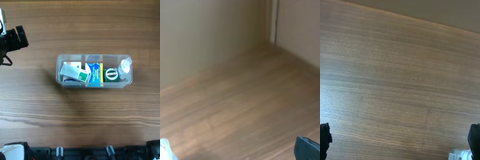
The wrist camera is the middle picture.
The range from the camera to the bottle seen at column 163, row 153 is 38.0 centimetres.
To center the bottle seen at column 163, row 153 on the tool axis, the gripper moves 15.1 centimetres to the left and 23.8 centimetres down.
